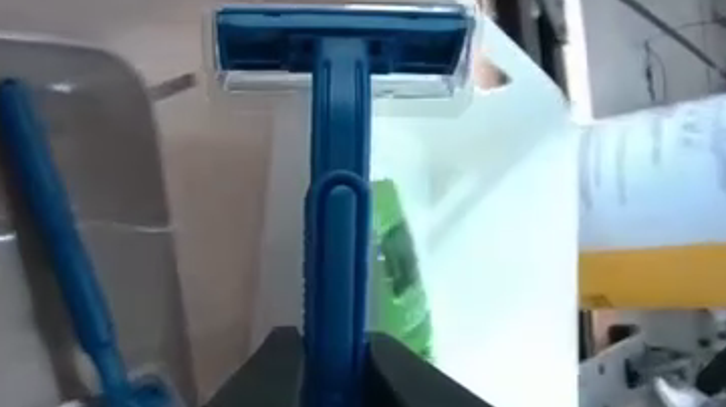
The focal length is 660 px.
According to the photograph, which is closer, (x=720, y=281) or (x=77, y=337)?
(x=77, y=337)

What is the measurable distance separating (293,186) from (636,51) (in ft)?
11.77

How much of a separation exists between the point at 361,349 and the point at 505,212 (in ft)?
0.88

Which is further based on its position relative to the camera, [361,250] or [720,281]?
[720,281]

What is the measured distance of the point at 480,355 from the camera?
33.3 cm

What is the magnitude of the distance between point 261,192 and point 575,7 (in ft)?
1.37

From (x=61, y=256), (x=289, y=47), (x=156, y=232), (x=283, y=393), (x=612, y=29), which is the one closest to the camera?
(x=283, y=393)

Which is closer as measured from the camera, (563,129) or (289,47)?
(289,47)

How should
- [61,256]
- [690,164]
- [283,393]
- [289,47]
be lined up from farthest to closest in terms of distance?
1. [690,164]
2. [61,256]
3. [289,47]
4. [283,393]

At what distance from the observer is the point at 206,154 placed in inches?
9.89

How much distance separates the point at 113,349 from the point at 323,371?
13.1 centimetres

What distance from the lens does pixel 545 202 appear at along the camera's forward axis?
342 mm

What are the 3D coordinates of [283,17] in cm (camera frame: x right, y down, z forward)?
(-1.2, -2.8, 10.0)

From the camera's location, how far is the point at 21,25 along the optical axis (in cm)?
19.3

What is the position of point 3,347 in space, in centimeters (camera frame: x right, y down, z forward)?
(-10.6, 4.2, 17.6)

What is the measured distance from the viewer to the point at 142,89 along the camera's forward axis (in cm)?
22.9

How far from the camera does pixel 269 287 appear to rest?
0.26 meters

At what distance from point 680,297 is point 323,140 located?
29.6 centimetres

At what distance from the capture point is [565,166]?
0.34 m

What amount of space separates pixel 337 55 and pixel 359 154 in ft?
0.05

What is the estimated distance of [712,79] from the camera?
4.13 m

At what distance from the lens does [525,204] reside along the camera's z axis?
1.137 ft

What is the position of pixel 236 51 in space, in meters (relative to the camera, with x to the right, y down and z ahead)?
(-0.020, -0.024, 0.102)
